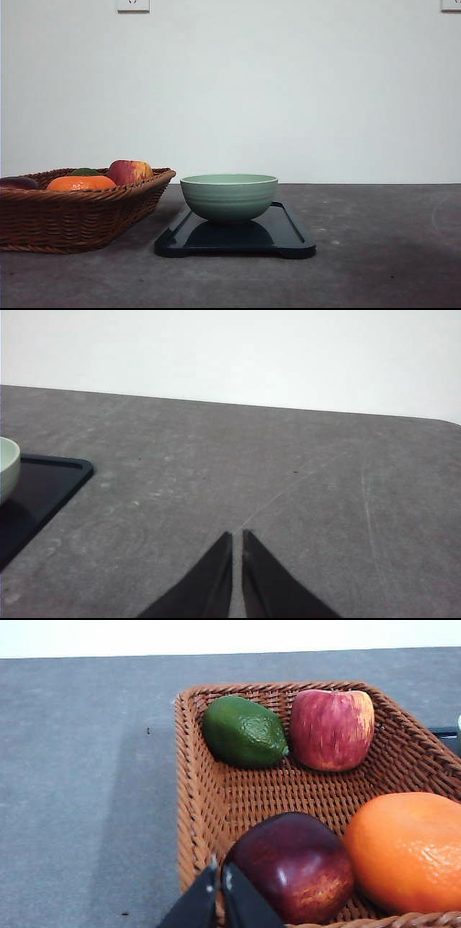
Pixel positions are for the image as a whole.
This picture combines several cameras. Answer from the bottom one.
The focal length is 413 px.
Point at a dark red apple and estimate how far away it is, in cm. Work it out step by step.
Location: (295, 864)
Opposite edges: (258, 823), (340, 910)
Span in the image = sqrt((340 - 258)^2 + (910 - 823)^2) = 120 px
Real span ≈ 5.9 cm
Depth = focal length * real span / span in the image = 413 * 5.9 / 120 = 20.3 cm
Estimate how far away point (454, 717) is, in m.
0.502
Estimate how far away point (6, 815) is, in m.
0.335
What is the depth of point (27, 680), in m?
0.589
